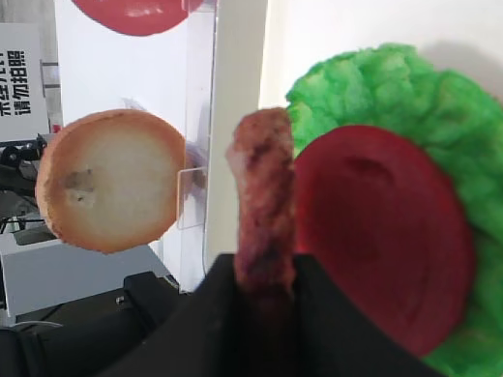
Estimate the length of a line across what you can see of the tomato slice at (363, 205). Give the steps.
True span ≈ 7.4 cm
Edges: (304, 151), (467, 299)
Span in the image = √((467 − 304)² + (299 − 151)²) = 220 px
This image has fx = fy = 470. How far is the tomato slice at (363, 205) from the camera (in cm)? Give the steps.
Distance = focal length × true span ÷ span in the image = 470 × 7.4 ÷ 220 = 15.8 cm
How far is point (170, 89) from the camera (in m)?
0.35
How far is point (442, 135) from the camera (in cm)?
13.7
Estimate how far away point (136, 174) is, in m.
0.30
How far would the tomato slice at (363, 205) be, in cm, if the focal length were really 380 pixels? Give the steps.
Distance = focal length × true span ÷ span in the image = 380 × 7.4 ÷ 220 = 12.8 cm
